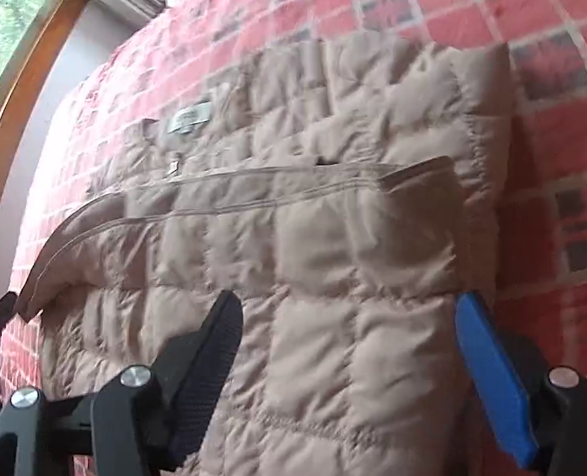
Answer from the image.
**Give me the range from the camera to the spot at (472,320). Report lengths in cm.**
10.2 centimeters

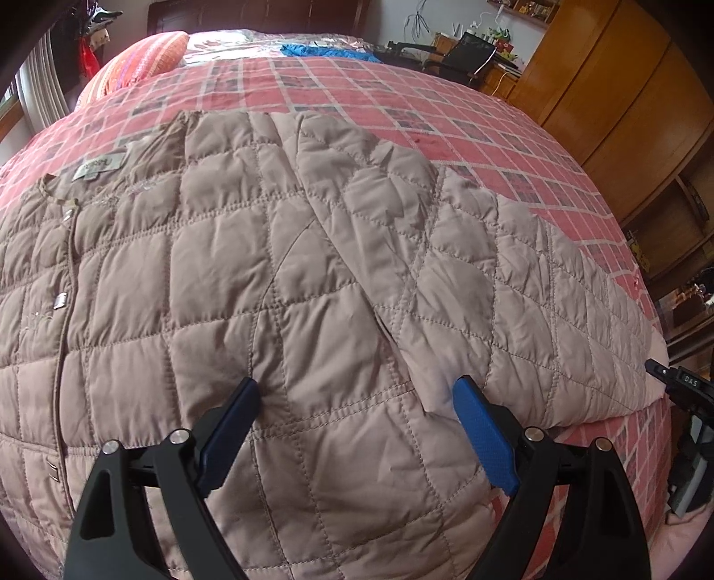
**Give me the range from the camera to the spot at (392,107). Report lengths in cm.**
23.5 centimeters

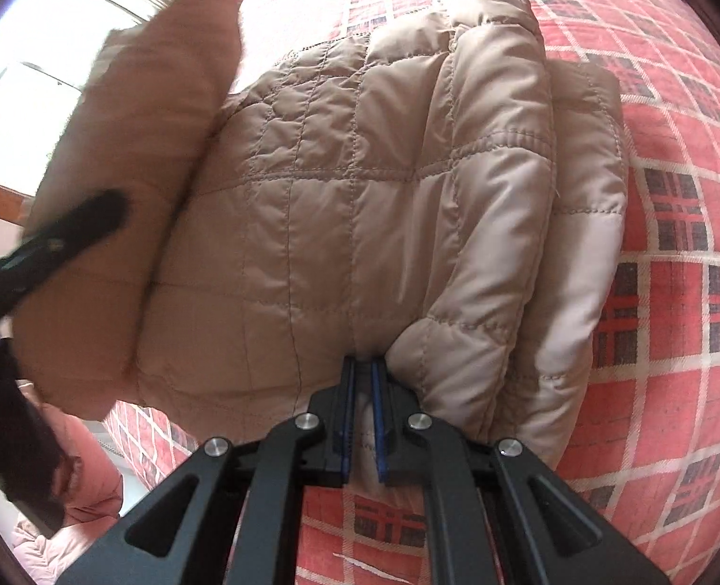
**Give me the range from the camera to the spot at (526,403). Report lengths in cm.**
9.0 centimeters

